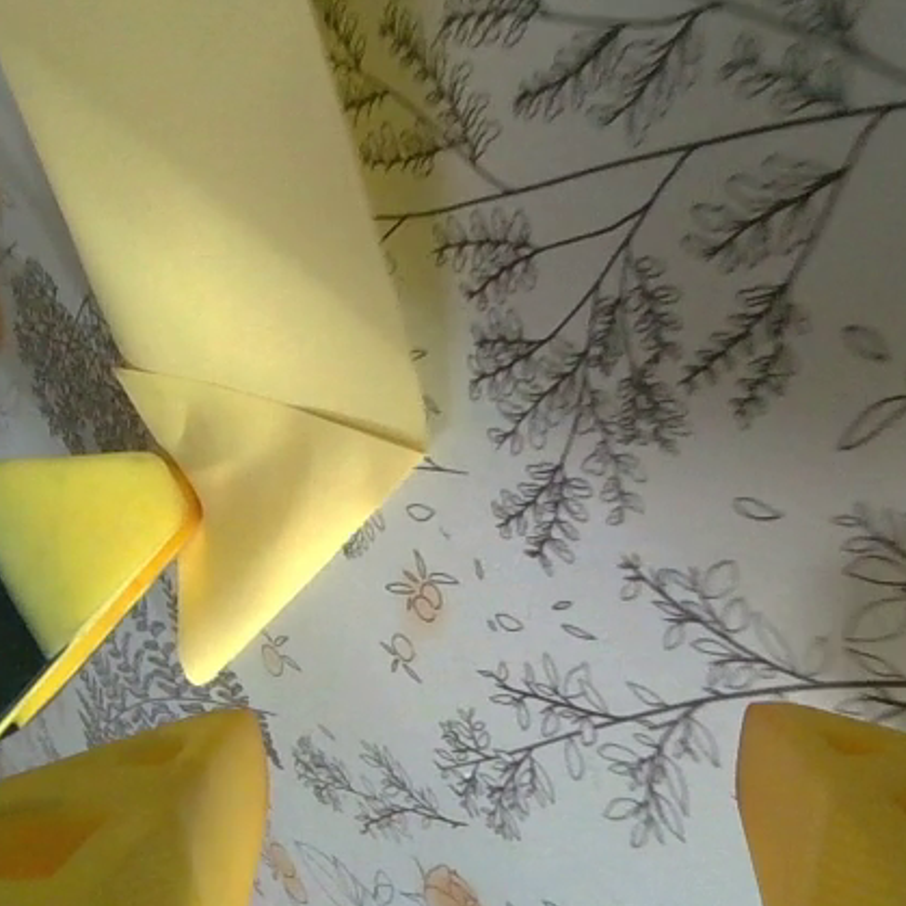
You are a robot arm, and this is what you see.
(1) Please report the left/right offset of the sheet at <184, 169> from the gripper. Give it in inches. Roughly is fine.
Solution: 2 in left
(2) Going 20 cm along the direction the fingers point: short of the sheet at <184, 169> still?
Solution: No
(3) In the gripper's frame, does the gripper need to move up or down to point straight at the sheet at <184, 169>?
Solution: Up
